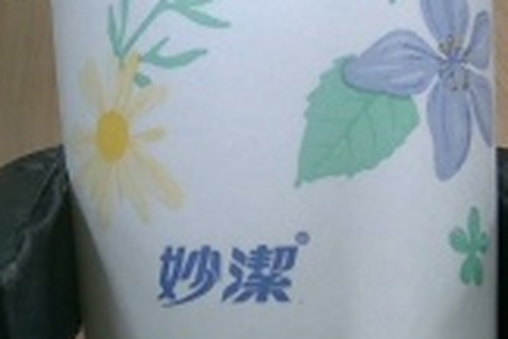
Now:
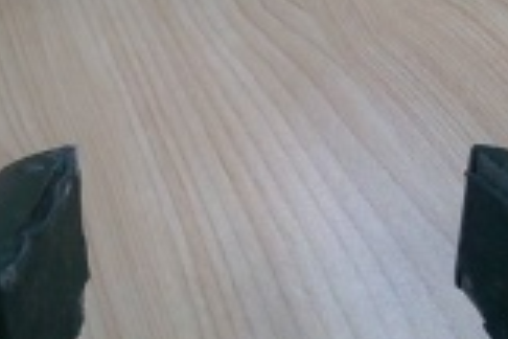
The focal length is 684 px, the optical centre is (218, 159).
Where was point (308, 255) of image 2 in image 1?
out of view
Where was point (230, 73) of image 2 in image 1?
hidden
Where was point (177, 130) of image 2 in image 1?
hidden
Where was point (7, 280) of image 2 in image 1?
on the gripper
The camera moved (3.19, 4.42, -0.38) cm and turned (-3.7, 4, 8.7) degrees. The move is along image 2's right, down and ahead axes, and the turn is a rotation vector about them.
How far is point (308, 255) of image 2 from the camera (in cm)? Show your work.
Match in image 1: out of view, so can't triangulate
Estimated depth ≈ 20.1 cm
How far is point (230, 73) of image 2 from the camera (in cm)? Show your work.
Match in image 1: hidden, so can't triangulate
Estimated depth ≈ 25.3 cm
